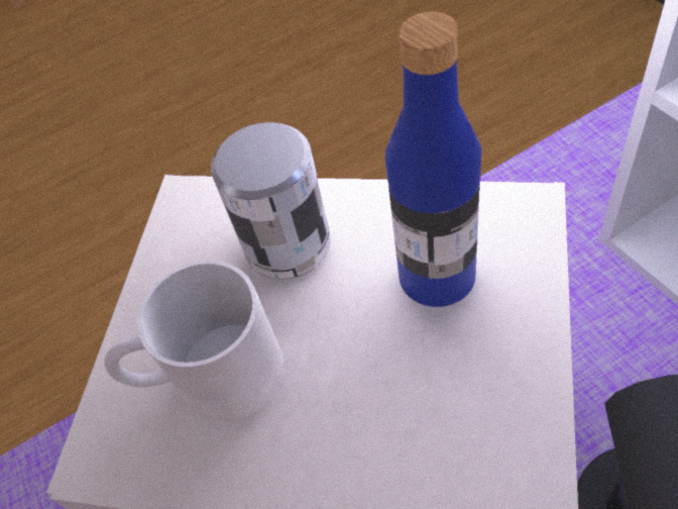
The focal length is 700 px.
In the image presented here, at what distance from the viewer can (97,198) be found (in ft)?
6.966

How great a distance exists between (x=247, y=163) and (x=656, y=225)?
2.035 feet

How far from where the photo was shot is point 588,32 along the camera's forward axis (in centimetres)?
224.9

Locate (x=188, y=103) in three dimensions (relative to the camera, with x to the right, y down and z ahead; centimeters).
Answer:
(-50.6, -50.5, 232.0)

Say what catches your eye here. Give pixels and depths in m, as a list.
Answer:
- bottle (433, 169): 0.416 m
- can (272, 199): 0.485 m
- mug (201, 330): 0.536 m

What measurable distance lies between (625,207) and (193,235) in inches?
21.04

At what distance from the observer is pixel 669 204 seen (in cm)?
91.9

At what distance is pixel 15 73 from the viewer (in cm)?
255.4

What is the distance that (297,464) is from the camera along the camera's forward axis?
47.9cm

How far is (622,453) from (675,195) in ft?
1.527

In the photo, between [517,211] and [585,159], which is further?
[585,159]

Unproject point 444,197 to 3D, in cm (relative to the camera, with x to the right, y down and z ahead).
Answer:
(6.4, -3.5, 43.0)

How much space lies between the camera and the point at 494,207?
1.912ft

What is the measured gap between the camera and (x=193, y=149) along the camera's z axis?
218.9 cm

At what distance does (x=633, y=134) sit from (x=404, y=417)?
451 mm

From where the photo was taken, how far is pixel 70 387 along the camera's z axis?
1.752m
